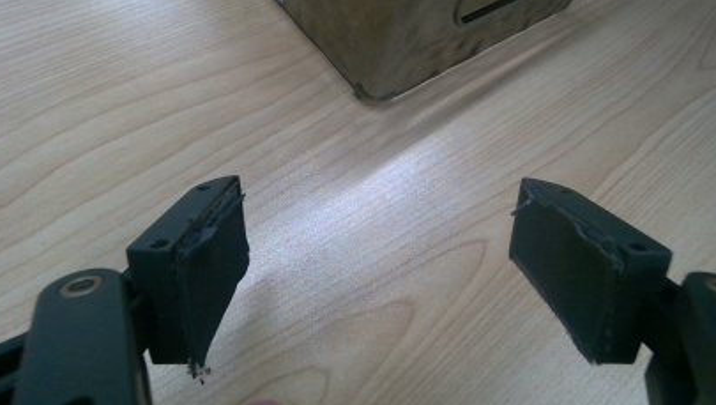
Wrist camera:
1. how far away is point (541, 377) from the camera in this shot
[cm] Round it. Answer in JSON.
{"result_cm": 13}
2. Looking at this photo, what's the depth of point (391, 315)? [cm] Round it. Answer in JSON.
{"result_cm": 13}
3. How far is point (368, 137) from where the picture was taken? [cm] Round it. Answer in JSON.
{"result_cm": 16}
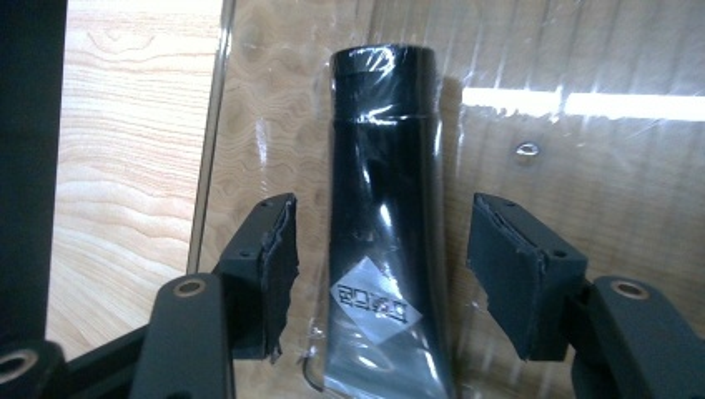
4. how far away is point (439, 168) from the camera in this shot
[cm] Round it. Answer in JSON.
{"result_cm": 13}
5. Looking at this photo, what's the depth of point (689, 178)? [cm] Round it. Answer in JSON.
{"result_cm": 11}
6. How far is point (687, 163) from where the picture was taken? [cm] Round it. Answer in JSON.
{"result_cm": 11}
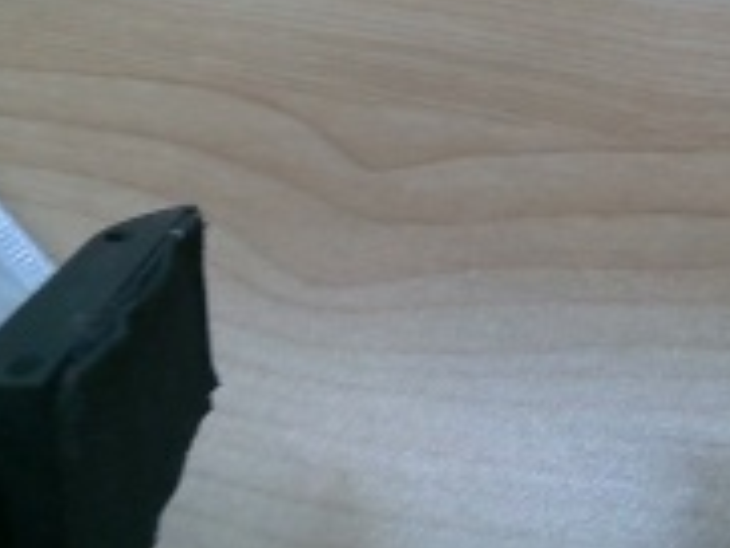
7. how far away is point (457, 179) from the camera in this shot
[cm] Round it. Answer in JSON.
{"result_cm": 16}
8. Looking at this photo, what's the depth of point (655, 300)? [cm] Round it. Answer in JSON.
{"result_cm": 14}
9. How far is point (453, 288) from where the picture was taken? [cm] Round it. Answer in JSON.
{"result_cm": 15}
